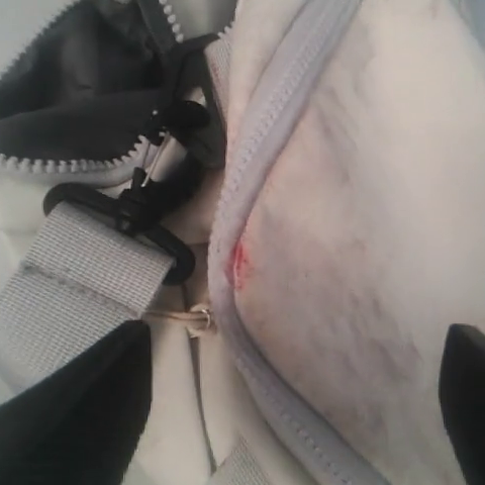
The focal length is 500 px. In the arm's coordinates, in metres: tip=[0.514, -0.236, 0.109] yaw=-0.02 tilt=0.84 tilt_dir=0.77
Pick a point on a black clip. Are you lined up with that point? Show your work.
Black clip: at (79, 194)
Spot straight below the gripper: (169, 342)
Gap right in the picture ~ -0.036 m
Gap up in the picture ~ 0.047 m
Picture right, in the arm's axes = (cos(yaw), sin(yaw)) = (cos(-0.02), sin(-0.02)) = (1.000, -0.020)
Picture up, in the arm's axes = (-sin(yaw), cos(yaw)) = (0.020, 1.000)
Move = gap right * picture right + gap up * picture up = -0.036 * (1.000, -0.020) + 0.047 * (0.020, 1.000) = (-0.035, 0.048) m
New position = tip + move = (0.514, -0.236) + (-0.035, 0.048) = (0.479, -0.188) m
Distance to move = sqrt((-0.035)**2 + 0.048**2) = 0.059 m
Lined up (within 0.02 m)? 0.059 >= 0.02, so no
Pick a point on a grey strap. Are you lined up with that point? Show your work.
Grey strap: at (86, 278)
Spot straight below the gripper: (169, 342)
Gap right in the picture ~ -0.031 m
Gap up in the picture ~ 0.020 m
Picture right, in the arm's axes = (cos(yaw), sin(yaw)) = (cos(-0.02), sin(-0.02)) = (1.000, -0.020)
Picture up, in the arm's axes = (-sin(yaw), cos(yaw)) = (0.020, 1.000)
Move = gap right * picture right + gap up * picture up = -0.031 * (1.000, -0.020) + 0.020 * (0.020, 1.000) = (-0.031, 0.021) m
New position = tip + move = (0.514, -0.236) + (-0.031, 0.021) = (0.483, -0.215) m
Distance to move = sqrt((-0.031)**2 + 0.021**2) = 0.037 m
Lined up (within 0.02 m)? 0.037 >= 0.02, so no
